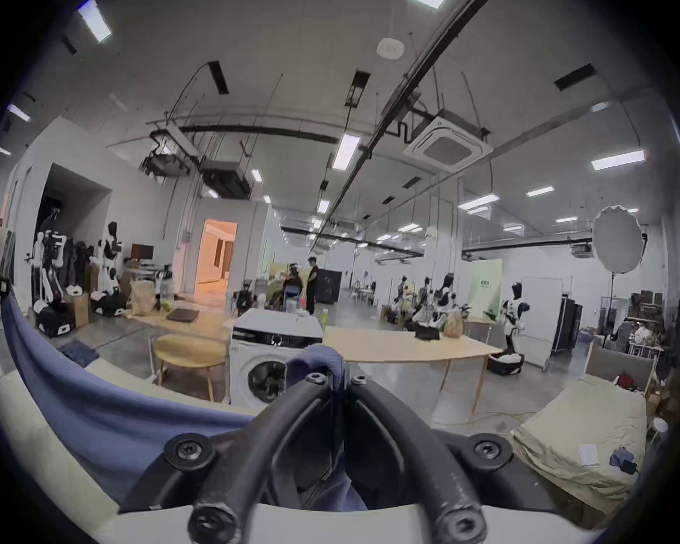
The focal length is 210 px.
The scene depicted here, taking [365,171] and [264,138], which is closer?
[264,138]

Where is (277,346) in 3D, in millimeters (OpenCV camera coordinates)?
(-378, 454, 1177)

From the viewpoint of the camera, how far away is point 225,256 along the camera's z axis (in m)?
6.01

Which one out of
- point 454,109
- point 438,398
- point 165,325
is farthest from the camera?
point 454,109

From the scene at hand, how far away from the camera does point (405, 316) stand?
18.707ft

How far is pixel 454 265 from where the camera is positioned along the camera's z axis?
19.663ft

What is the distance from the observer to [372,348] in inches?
57.74

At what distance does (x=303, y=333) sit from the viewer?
1272 millimetres

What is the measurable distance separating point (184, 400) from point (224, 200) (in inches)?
244.36

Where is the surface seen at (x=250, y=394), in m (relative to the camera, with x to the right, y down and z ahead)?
(-0.596, 0.815, 1.152)

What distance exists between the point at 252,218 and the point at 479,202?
612.0 cm

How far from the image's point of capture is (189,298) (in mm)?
4589

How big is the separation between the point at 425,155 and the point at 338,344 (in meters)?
2.96

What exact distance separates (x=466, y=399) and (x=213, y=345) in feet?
9.19

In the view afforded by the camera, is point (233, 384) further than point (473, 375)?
No

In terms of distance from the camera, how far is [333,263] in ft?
27.03

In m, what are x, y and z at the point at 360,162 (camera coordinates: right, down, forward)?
(0.423, -2.241, 3.883)

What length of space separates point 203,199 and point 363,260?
6.33 m

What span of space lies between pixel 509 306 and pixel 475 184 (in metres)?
5.01

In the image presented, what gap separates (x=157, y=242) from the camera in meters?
4.29

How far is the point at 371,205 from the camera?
8.91m

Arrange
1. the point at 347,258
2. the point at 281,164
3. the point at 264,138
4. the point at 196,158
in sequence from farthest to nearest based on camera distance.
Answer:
the point at 347,258 → the point at 281,164 → the point at 264,138 → the point at 196,158

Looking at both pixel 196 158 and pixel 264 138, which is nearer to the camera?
pixel 196 158
